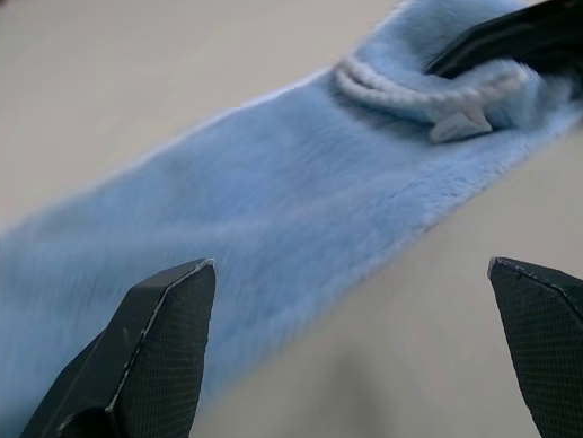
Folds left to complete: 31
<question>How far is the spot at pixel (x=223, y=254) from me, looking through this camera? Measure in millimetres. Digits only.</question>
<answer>157</answer>
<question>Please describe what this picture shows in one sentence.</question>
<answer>A light blue, fuzzy cloth lies across a pale surface with one end folded over near a dark object, while two black gripper fingers frame the lower part of the view.</answer>
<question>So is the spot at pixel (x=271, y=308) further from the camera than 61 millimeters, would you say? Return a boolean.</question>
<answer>True</answer>
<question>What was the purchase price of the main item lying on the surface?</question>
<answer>The purchase price cannot be determined from the photo.</answer>
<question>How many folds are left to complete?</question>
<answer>There are 31 folds left to complete.</answer>
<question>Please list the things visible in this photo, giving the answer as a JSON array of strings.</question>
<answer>["light blue fuzzy cloth", "small whitish tag", "black gripper fingers", "dark object at the upper right", "pale surface"]</answer>
